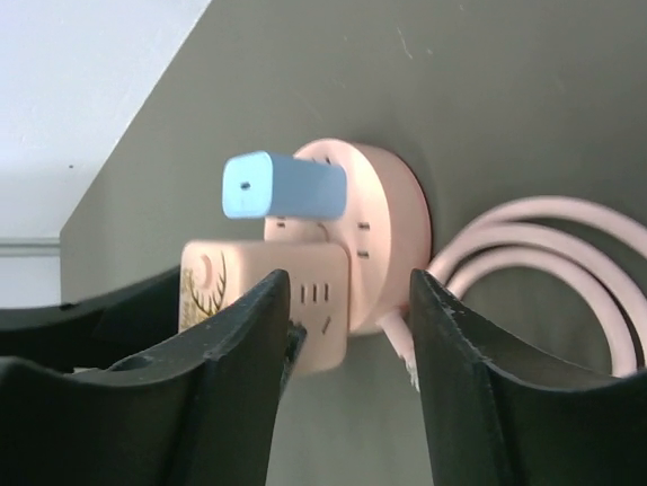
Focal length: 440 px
how far in front of the tool tip is the blue plug, along the approach
Report lengths in centimeters. Answer in JSON.

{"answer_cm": 5.1}

Figure out whether the blue plug lies left or right of the hand. Answer in JSON.

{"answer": "left"}

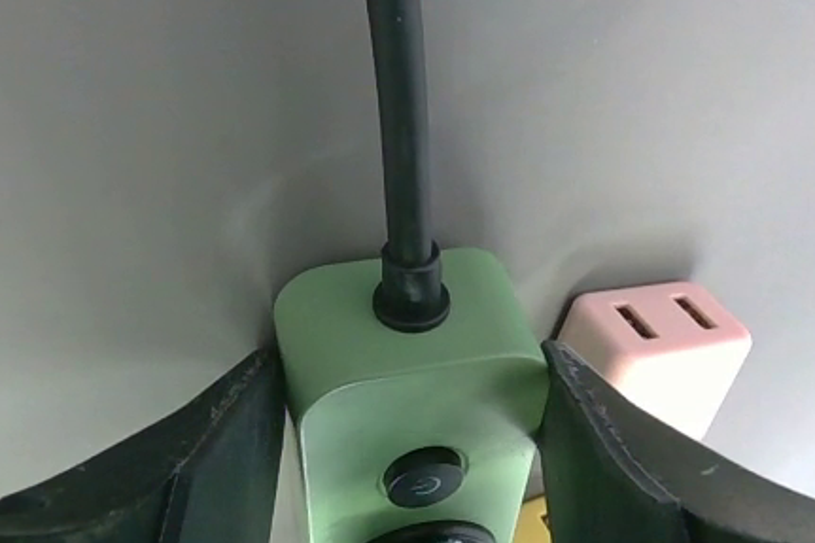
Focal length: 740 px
how far in front of the tool tip is the pink plug, along the approach
Report lengths in centimeters. Answer in JSON.

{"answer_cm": 1.2}

Figure out whether the pink plug lies left or right of the hand. Answer in JSON.

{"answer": "right"}

